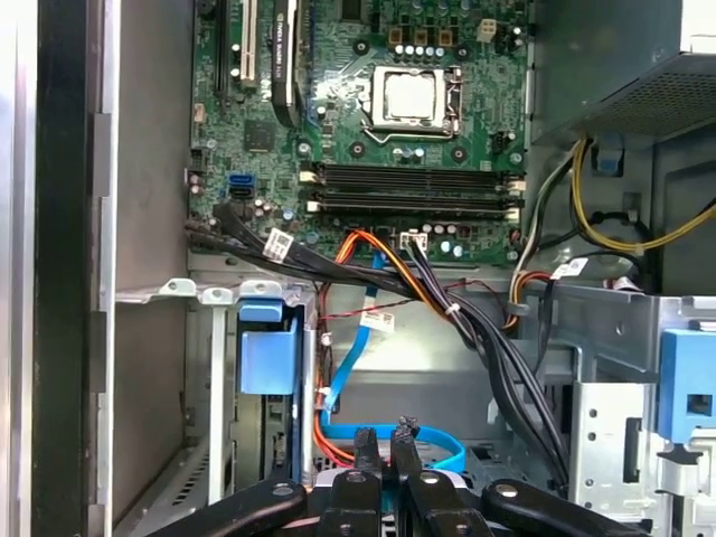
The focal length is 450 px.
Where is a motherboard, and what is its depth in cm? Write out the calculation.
Pixel: (347, 114)
Opposite edges: (193, 123), (524, 133)
Size in pixels = √((524 - 193)² + (133 - 123)²) = 331 px
True size ≈ 24.1 cm
Distance from the camera = focal length × true size / size in pixels = 450 × 24.1 / 331 = 32.8 cm
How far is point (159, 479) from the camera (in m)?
0.263
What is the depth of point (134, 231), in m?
0.240
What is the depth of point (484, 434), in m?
0.351
